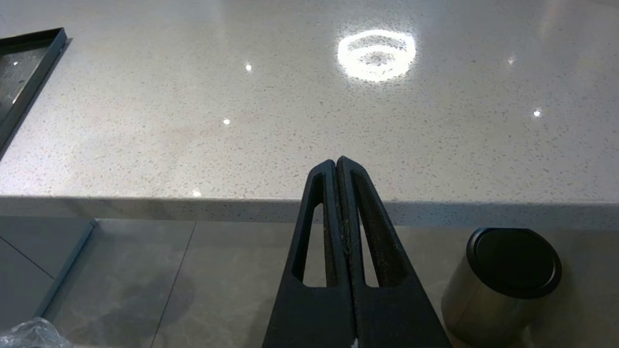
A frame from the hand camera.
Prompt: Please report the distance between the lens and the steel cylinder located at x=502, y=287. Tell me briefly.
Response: Its depth is about 78.6cm.

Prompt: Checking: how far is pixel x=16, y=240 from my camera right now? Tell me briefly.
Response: Somewhere near 100.0cm.

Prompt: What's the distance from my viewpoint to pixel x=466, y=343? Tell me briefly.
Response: Pixel x=466, y=343 sits about 98.2cm away.

